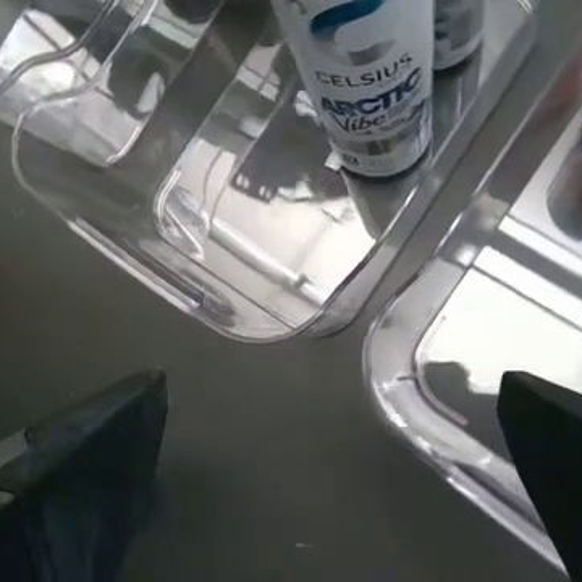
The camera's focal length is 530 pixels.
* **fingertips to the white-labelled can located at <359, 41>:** 15 millimeters to the right, 74 millimeters up, 102 millimeters forward.
